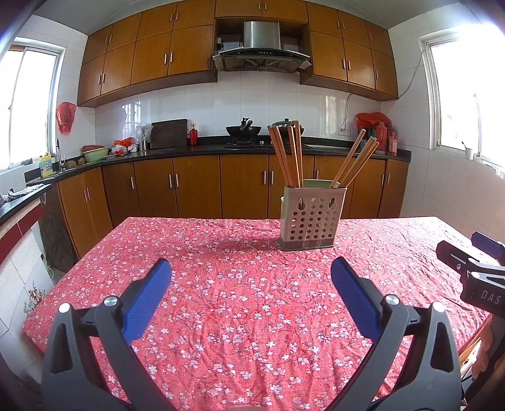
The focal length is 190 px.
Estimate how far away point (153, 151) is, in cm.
164.3
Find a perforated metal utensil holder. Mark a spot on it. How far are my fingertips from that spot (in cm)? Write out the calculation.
Where the fingertips would meet: at (251, 257), depth ≈ 13.1 cm
Perforated metal utensil holder: at (311, 210), depth ≈ 38.0 cm
Forward = object depth − fingertip depth = 38.0 − 13.1 = 24.9 cm
Right of the fingertips ≈ 12.1 cm
Down from the fingertips ≈ -2.7 cm
Total distance = √(forward² + right² + down²) = √(24.9² + 12.1² + (-2.7)²) = 27.8 cm
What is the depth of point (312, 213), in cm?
38.5
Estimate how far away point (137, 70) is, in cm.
127.0
